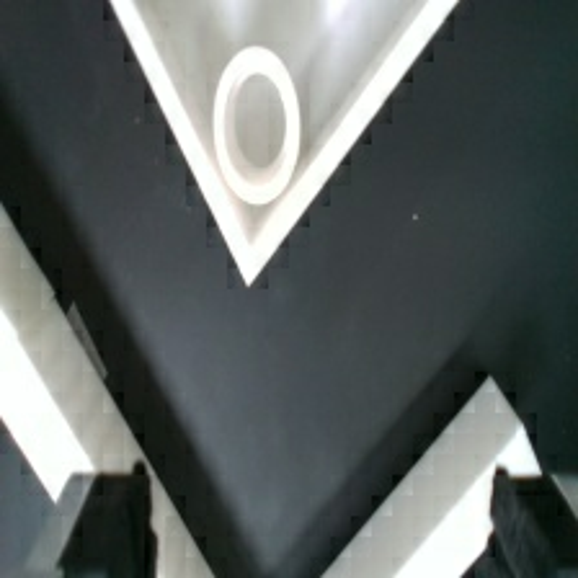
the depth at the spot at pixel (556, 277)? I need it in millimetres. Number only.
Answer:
198
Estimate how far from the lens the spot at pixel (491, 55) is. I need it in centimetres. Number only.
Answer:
18.0
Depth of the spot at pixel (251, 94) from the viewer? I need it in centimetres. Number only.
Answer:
17.5
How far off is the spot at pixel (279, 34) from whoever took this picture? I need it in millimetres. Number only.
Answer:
173
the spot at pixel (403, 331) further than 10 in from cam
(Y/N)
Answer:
N
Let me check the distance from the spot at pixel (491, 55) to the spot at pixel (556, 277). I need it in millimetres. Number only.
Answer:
70
